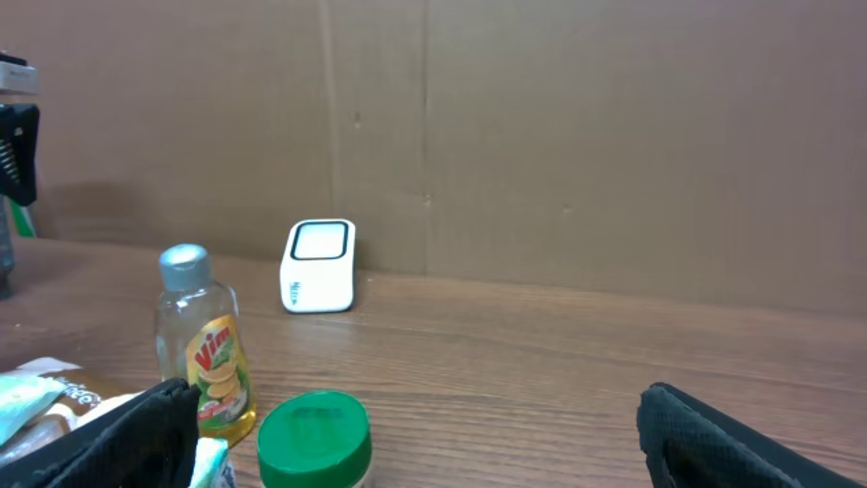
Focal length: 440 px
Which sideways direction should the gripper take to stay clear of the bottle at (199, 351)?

Right

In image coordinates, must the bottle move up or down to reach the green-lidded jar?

Down

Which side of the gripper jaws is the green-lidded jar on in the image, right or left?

Left

